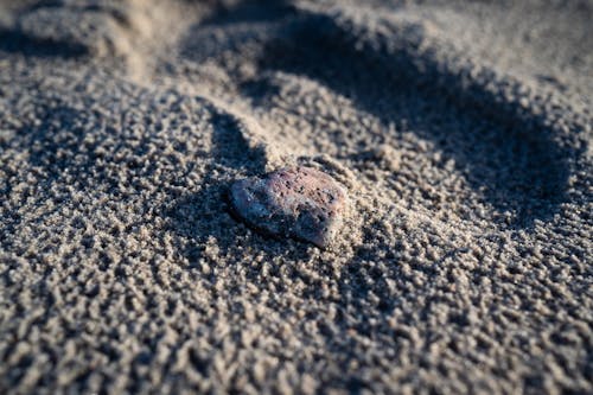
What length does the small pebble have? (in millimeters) 30 mm
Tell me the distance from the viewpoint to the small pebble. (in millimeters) 172 mm
